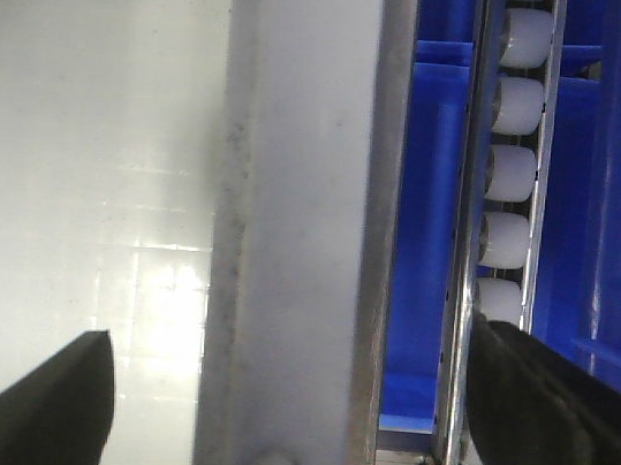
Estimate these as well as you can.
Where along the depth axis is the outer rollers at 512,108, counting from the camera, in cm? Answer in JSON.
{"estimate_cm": 30.8}

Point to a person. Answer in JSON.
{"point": null}

